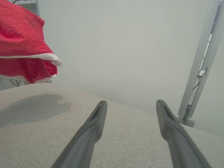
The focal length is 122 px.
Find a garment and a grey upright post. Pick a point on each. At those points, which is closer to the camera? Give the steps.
Garment: pixel (11, 41), depth ≈ 21.1 cm
Grey upright post: pixel (212, 51), depth ≈ 49.6 cm
Depths: 21.1 < 49.6
Closer: garment
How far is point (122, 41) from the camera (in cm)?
63.1
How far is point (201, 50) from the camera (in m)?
0.509
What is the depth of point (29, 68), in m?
0.272
